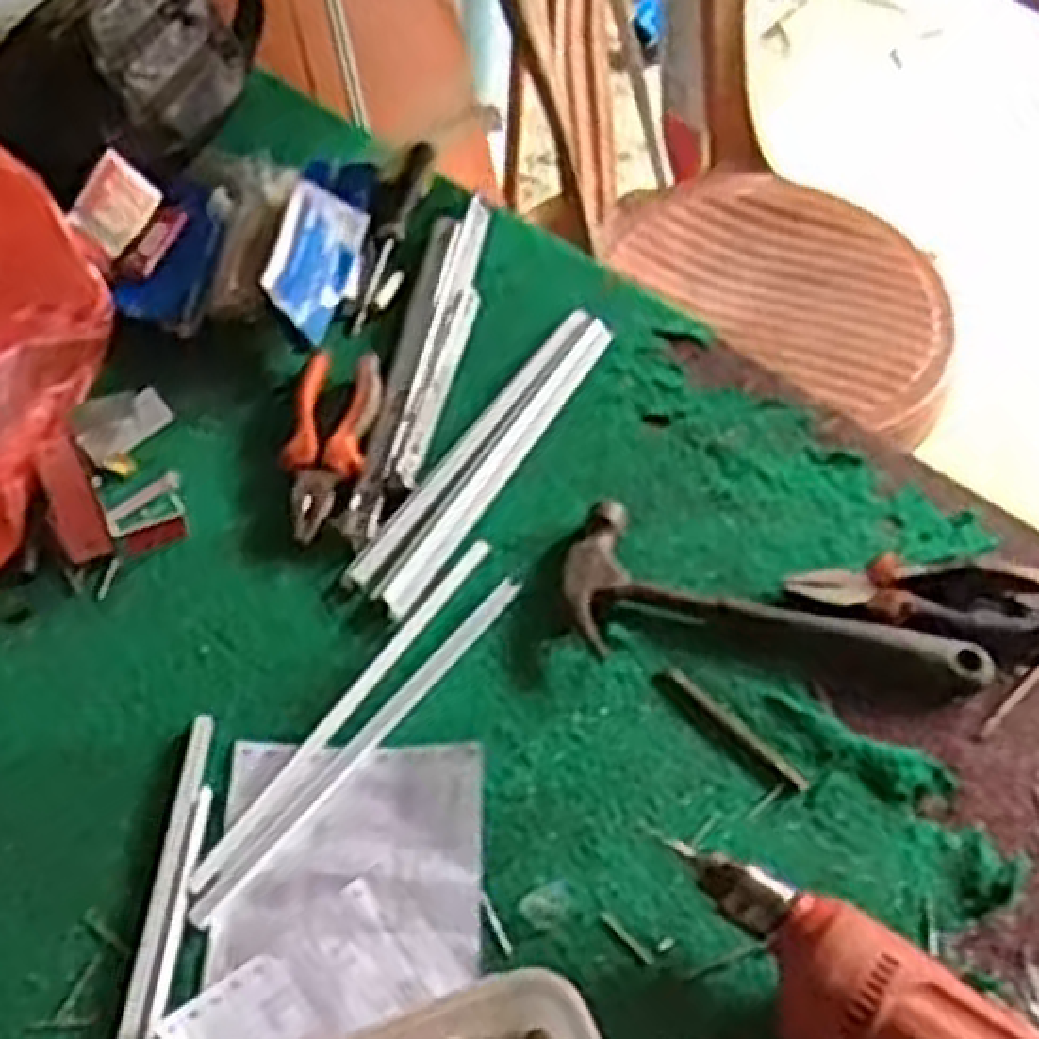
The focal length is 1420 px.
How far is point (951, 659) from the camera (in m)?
0.828
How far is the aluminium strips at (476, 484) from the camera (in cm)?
90.3
